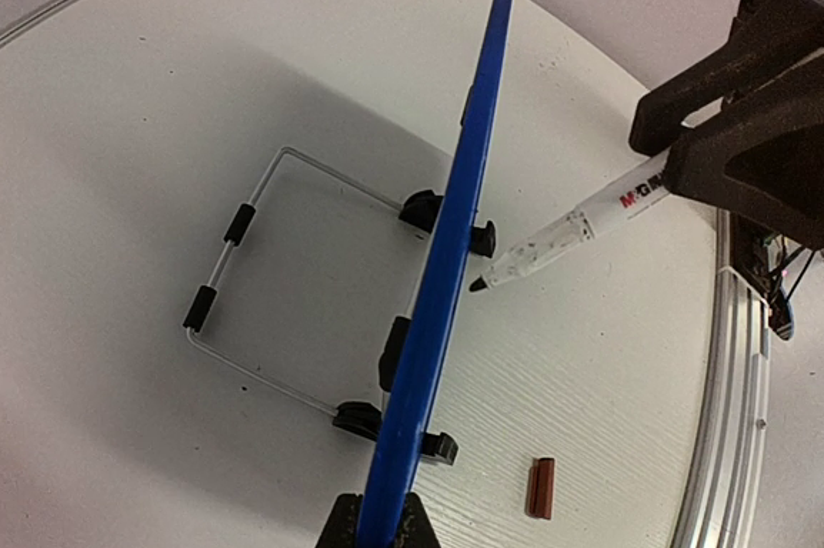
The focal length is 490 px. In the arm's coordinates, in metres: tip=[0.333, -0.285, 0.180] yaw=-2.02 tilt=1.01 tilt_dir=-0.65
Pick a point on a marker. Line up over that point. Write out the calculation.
Marker: at (640, 189)
Going straight down, the gripper lands at: (284, 513)
Gap right in the picture ≈ 0.050 m
Gap up in the picture ≈ 0.065 m
Picture right, in the arm's axes = (cos(yaw), sin(yaw)) = (cos(-2.02), sin(-2.02)) = (-0.434, -0.901)
Picture up, in the arm's axes = (-sin(yaw), cos(yaw)) = (0.901, -0.434)
Move = gap right · picture right + gap up · picture up = 0.050 · (-0.434, -0.901) + 0.065 · (0.901, -0.434) = (0.037, -0.073) m
Target = tip + move = (0.333, -0.285) + (0.037, -0.073) = (0.370, -0.358) m
Distance to move = √(0.037² + (-0.073)²) = 0.082 m
Already lined up (within 0.02 m)? 0.082 ≥ 0.02, so no
